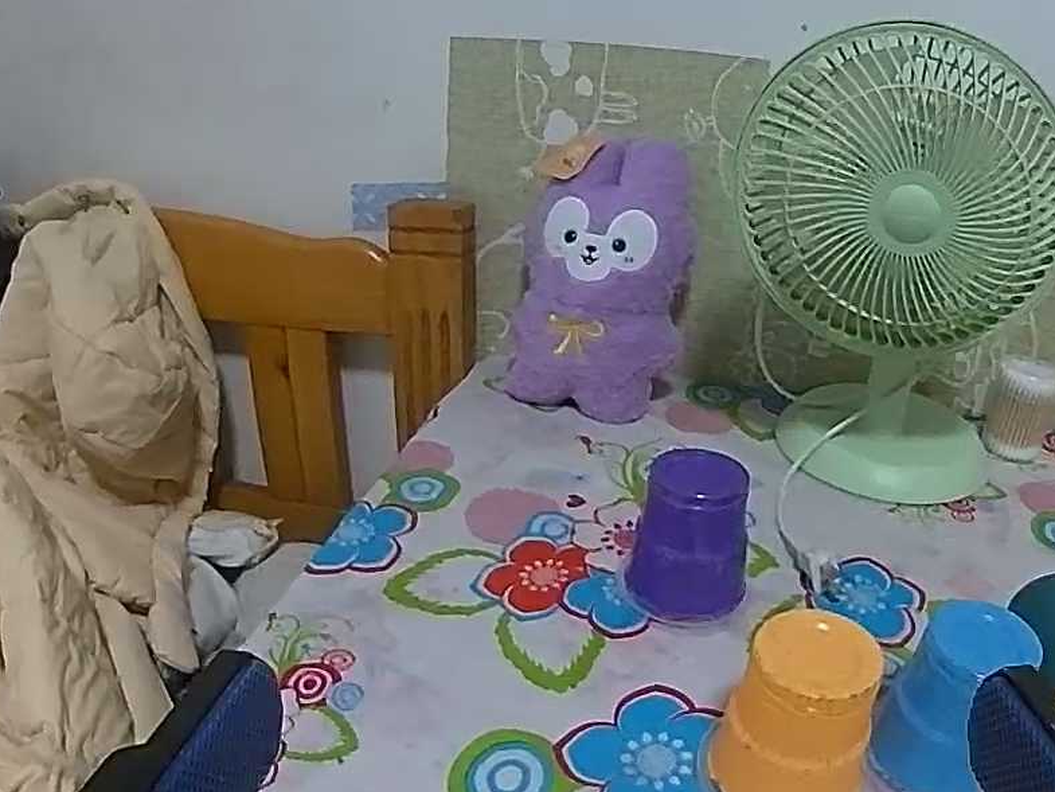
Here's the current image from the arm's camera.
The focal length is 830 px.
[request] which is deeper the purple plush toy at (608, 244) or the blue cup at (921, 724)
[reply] The purple plush toy
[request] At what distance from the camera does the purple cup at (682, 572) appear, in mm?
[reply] ~425 millimetres
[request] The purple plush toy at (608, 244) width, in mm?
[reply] ~123 millimetres
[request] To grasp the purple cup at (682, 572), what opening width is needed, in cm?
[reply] ~5.8 centimetres
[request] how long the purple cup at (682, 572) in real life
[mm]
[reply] ~93 millimetres
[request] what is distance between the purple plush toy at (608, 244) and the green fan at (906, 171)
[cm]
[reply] ~25.5 centimetres
